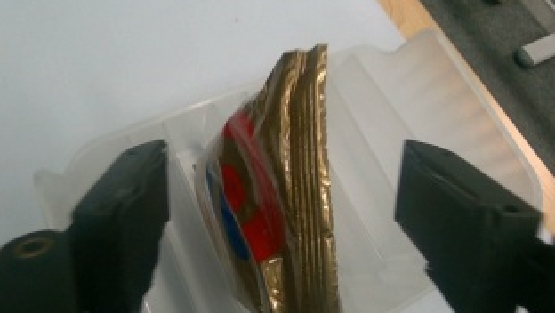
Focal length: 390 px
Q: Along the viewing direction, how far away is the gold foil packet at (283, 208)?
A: The distance between the camera and the gold foil packet at (283, 208) comes out to 0.089 m.
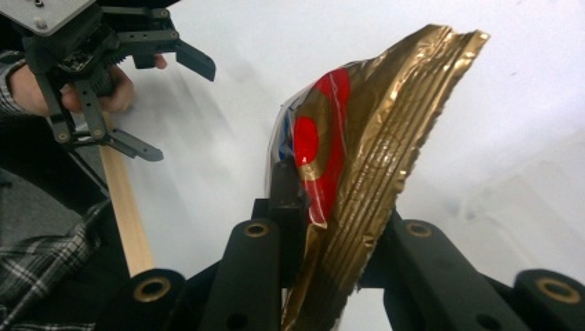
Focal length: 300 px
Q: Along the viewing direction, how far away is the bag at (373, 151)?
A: The distance between the camera and the bag at (373, 151) comes out to 0.066 m.
